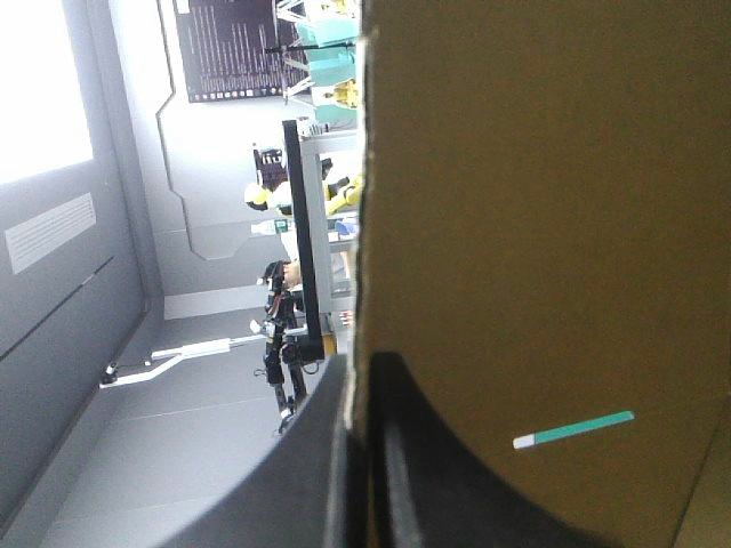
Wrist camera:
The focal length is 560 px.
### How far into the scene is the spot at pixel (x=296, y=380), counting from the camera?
6.4 ft.

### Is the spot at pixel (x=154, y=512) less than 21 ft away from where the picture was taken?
Yes.

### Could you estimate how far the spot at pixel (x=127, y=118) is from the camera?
14.3 ft.

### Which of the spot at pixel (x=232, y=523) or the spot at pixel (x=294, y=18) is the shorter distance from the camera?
The spot at pixel (x=232, y=523).

